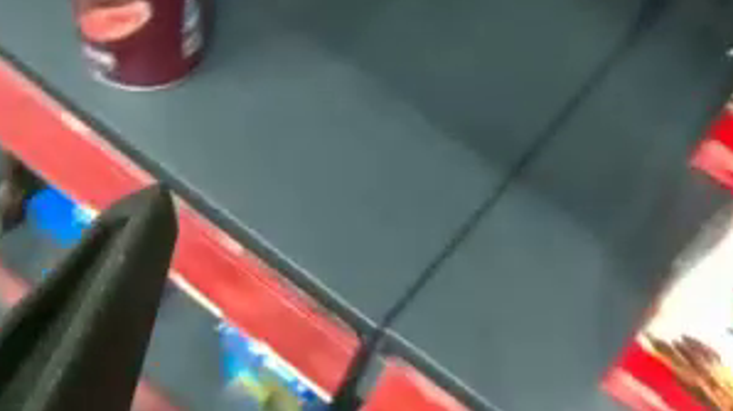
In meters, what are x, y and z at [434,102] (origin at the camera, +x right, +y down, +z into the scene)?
(0.037, -0.056, 0.440)

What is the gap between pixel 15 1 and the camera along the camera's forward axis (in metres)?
0.462

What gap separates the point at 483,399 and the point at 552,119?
170 mm

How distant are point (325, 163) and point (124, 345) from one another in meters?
0.312

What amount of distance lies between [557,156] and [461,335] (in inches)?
4.78

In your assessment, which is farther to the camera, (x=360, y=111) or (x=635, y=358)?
(x=360, y=111)

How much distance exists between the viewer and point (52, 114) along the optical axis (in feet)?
1.402

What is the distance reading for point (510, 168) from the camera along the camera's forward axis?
42.0 centimetres

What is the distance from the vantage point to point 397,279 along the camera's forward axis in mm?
381

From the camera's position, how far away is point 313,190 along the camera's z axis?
15.88 inches

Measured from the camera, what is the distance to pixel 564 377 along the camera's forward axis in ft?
1.181

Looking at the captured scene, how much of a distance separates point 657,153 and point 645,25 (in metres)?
0.095

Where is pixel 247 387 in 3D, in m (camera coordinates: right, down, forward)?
(-0.108, 0.166, 0.724)

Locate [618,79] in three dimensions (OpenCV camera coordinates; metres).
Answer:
(0.148, -0.073, 0.459)

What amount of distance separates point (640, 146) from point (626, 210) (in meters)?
0.045

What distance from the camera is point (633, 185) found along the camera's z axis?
0.422 m

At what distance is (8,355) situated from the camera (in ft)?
0.295

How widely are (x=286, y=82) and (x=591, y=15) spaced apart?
0.633ft

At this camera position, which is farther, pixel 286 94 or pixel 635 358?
pixel 286 94

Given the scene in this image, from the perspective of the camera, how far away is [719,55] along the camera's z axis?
0.477 m
